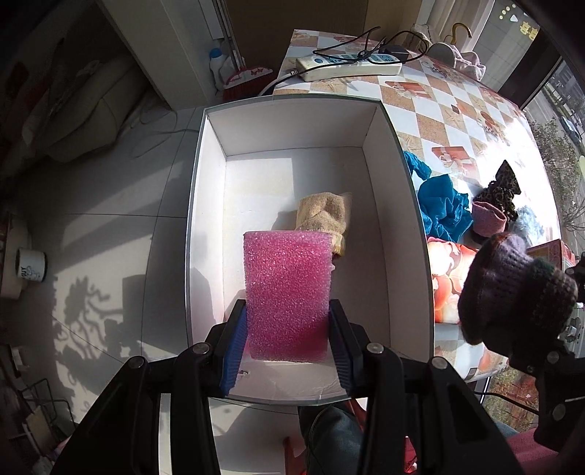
distance the white box @ (194, 205) and the pink sponge @ (287, 292)
I need it in centimeters.

12.8 cm

what is distance of the white box @ (194, 205) to the camera
I need it in centimeters.

18.6 cm

Which is nearer to the camera, would you say: the beige sock @ (325, 216) or the pink sponge @ (287, 292)?

The pink sponge

Guess how far the spot at pixel (405, 102) is from the lens. I need it in centimeters.

31.0 cm

